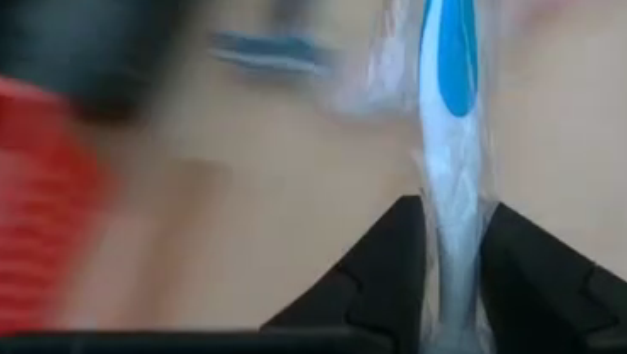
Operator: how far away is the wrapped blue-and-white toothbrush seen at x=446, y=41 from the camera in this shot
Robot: 10.6cm or so.
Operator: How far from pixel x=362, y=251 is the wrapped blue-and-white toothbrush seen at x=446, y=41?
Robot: About 4.9cm.
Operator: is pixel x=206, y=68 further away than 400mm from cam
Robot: No
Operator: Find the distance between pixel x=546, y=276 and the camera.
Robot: Looks like 6.9cm.
